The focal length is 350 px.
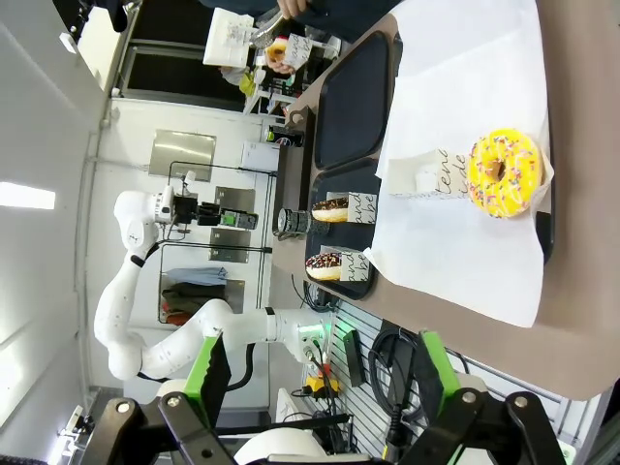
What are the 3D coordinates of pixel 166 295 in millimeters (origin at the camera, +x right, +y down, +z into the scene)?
(-1886, 737, 4277)

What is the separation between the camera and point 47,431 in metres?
2.45

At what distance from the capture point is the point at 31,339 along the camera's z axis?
2.45m

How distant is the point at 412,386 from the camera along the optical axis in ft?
2.23

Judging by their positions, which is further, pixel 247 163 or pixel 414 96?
pixel 247 163

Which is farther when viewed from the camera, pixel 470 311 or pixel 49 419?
pixel 49 419

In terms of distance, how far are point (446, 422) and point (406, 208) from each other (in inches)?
16.89

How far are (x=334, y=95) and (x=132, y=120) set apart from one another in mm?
4124

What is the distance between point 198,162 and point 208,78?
1.17 metres

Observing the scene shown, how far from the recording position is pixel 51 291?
2.94 metres

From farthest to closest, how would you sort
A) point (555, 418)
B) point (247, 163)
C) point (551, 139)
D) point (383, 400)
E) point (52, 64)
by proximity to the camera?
1. point (247, 163)
2. point (52, 64)
3. point (383, 400)
4. point (555, 418)
5. point (551, 139)

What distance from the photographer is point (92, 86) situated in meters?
3.35

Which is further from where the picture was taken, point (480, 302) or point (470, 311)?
point (470, 311)

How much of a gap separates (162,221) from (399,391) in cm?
76.2

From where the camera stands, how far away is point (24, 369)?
225.2 centimetres

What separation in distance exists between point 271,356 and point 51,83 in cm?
407.6

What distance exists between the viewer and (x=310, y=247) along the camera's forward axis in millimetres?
904

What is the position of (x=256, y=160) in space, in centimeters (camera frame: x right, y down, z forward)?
(-73.1, -106.1, 458.8)

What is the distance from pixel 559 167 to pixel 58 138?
12.863 ft

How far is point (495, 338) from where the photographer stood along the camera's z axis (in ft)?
1.12

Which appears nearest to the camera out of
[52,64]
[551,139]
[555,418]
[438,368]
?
[438,368]

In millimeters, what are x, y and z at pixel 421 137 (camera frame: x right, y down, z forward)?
(154, -142, 455)

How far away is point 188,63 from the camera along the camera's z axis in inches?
163.19
